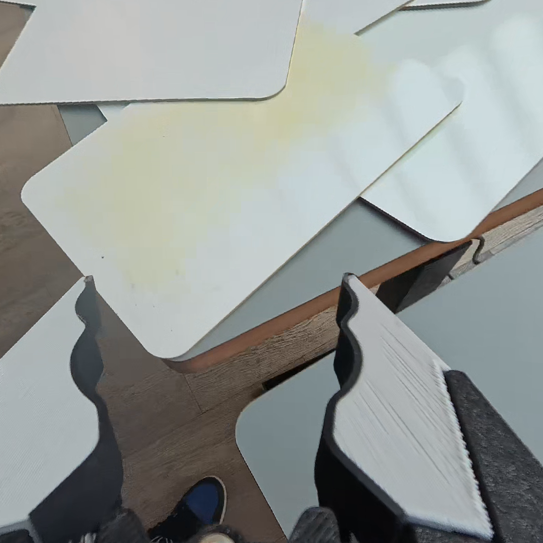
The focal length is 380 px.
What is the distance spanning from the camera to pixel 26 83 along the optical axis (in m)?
0.390

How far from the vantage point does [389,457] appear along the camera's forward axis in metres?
0.070

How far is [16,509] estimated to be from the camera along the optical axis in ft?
0.168

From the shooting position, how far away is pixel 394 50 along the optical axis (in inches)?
14.87

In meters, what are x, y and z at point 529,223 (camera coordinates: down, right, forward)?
(-0.042, 0.249, 0.428)

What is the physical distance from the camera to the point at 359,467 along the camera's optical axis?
6.7cm

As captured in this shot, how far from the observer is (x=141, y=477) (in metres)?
0.854

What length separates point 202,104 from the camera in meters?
0.358

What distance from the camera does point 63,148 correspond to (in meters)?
1.445

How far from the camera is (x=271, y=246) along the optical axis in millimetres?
280

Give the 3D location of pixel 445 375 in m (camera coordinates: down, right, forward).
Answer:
(0.025, 0.039, 0.092)
